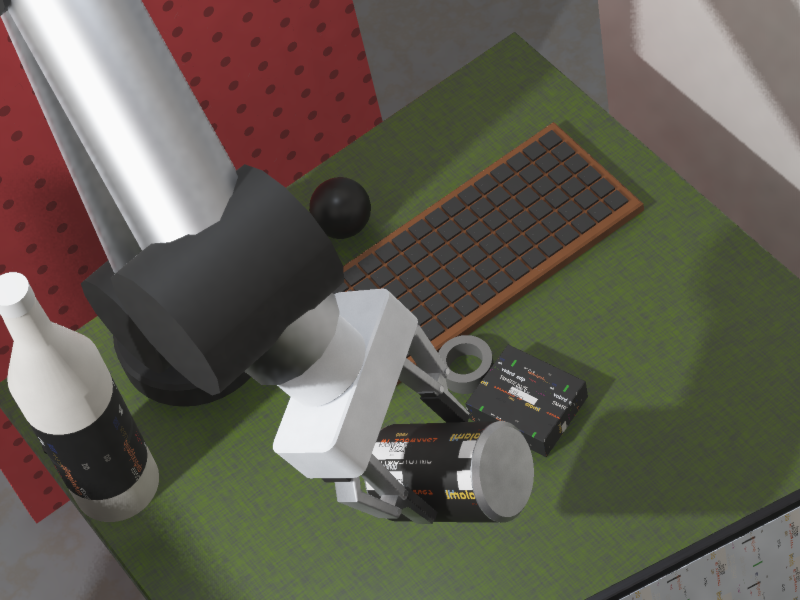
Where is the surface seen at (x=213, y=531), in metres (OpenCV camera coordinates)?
(-0.158, 0.196, 1.681)

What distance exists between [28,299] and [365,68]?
1.025 meters

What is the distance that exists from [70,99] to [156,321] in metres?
0.155

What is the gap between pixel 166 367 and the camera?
66.60 inches

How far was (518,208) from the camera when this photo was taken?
1.802 m

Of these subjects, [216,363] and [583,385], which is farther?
[583,385]

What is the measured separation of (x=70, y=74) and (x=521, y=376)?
0.556m

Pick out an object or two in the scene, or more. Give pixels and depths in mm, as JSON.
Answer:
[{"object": "can", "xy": [460, 468], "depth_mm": 1426}, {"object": "box", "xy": [528, 398], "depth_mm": 1676}]

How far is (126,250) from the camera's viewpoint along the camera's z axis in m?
1.600

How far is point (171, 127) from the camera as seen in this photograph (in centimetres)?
128.1

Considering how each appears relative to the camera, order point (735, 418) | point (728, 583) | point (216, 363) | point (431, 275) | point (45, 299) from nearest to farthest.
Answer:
1. point (216, 363)
2. point (728, 583)
3. point (735, 418)
4. point (431, 275)
5. point (45, 299)

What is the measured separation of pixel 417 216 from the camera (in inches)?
71.56

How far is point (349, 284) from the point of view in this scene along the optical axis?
1786 millimetres

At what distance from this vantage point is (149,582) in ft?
5.455

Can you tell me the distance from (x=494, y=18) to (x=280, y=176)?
660mm

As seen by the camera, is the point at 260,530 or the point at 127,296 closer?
the point at 127,296

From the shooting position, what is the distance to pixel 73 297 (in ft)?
7.771

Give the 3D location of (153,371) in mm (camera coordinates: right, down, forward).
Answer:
(-216, 63, 1740)
